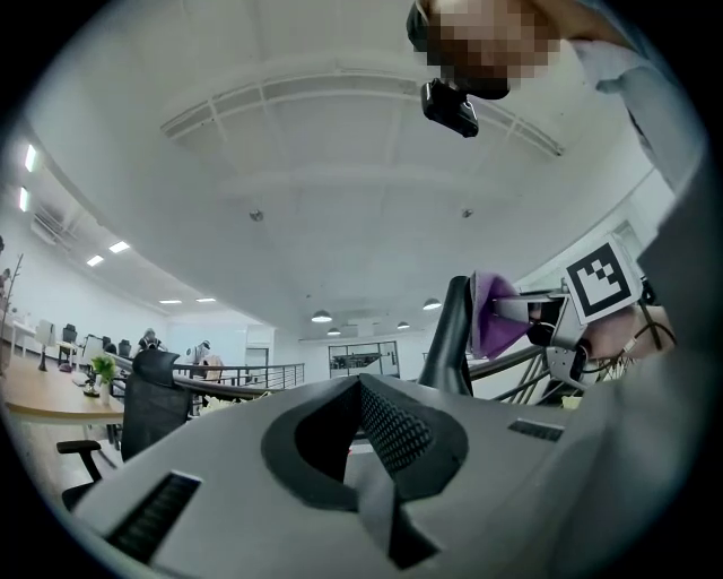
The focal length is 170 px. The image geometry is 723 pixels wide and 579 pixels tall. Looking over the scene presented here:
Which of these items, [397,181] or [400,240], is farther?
[400,240]

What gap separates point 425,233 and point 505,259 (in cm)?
204.0

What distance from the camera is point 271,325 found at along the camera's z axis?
15.073ft

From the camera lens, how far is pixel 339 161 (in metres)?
2.051

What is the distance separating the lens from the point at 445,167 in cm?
218.3

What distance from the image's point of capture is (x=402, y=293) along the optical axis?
5.881m

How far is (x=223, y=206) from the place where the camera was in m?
2.217

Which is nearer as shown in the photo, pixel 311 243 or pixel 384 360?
pixel 311 243

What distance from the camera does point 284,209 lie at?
264.8 cm

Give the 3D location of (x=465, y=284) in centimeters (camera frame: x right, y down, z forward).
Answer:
(15.8, -0.7, 23.8)

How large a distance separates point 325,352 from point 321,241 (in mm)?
5556

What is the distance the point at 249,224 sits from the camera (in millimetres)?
2748

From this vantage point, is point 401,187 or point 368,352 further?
point 368,352

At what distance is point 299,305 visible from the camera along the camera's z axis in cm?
605.4

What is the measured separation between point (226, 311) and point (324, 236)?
481.8 centimetres

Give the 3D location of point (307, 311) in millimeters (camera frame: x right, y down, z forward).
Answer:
(-2123, 871, 6467)

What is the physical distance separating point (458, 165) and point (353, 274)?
3.439m

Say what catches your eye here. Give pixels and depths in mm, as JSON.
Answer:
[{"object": "cloth", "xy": [489, 316], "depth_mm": 221}]
